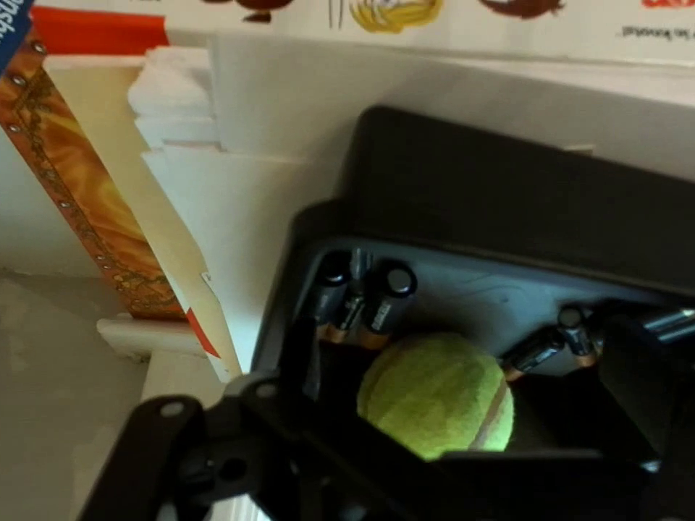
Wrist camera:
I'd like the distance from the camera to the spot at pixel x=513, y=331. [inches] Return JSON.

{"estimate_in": 8.6}

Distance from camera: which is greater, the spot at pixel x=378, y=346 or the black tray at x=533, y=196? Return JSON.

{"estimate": "spot at pixel x=378, y=346"}

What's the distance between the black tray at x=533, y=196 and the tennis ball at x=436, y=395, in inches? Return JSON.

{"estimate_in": 4.0}

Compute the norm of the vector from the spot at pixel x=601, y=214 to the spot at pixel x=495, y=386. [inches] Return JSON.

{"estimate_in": 4.0}

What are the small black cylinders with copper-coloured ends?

They're batteries.

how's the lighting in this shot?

dim, with deep shadows at the bottom

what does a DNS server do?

translates domain names to IP addresses

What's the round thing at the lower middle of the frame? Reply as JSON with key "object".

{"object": "tennis ball"}

